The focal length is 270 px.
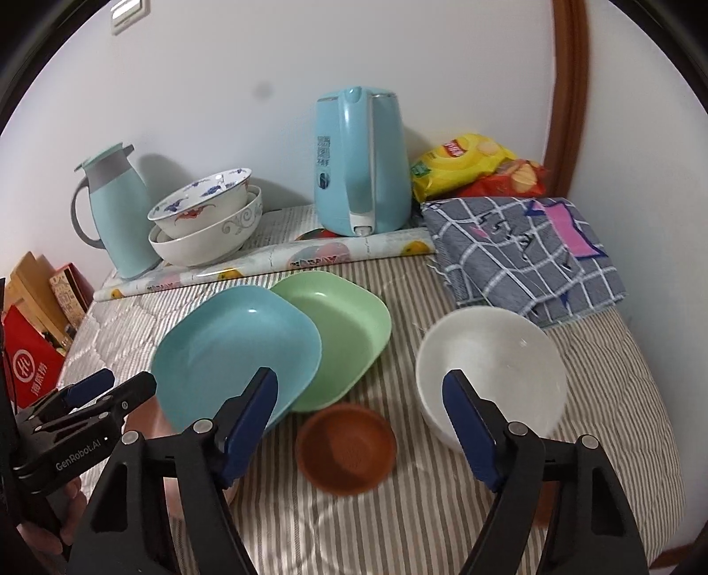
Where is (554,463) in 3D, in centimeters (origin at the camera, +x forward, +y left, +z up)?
(5.3, -5.6, -4.7)

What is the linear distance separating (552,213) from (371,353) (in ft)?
1.013

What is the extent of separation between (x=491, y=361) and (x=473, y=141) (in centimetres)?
35.1

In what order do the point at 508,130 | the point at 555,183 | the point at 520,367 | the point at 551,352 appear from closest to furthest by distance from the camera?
the point at 551,352 → the point at 520,367 → the point at 508,130 → the point at 555,183

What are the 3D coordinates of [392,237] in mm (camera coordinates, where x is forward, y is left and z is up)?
(334, -41, 80)

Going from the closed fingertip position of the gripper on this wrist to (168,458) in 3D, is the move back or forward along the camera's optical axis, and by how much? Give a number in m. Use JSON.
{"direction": "back", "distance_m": 0.075}

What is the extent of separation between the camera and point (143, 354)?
266 millimetres

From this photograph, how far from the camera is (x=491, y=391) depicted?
20.4 centimetres

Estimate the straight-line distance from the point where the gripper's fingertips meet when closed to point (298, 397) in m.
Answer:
0.064

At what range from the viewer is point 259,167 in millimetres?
422

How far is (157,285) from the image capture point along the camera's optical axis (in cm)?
33.1

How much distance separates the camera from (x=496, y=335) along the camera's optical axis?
21.0 centimetres

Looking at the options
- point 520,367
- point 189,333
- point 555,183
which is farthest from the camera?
point 555,183

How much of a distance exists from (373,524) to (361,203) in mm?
317

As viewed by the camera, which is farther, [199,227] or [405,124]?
[405,124]

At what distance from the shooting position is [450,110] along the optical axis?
37.7 cm

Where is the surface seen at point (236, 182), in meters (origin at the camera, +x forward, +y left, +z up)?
(0.396, 0.208, 0.203)

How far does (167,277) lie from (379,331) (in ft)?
1.064

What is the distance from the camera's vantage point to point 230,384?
0.663 feet

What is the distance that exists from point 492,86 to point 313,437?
1.923 feet

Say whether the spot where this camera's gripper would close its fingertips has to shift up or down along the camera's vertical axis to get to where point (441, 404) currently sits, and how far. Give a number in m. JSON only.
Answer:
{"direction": "down", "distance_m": 0.033}

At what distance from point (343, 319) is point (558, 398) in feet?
0.716

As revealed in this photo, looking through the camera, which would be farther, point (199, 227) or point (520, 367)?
point (199, 227)

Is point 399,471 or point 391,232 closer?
point 399,471

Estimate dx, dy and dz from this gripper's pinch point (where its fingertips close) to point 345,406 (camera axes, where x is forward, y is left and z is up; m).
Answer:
(0.066, 0.012, -0.042)

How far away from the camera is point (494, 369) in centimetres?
21.1

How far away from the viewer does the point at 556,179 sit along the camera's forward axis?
43.9 centimetres
